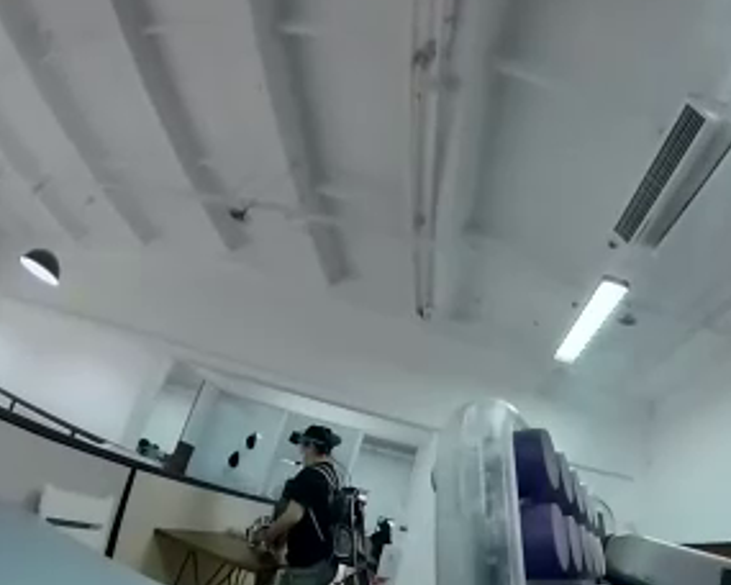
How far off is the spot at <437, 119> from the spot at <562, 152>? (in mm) 821 mm
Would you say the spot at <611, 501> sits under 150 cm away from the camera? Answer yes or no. no
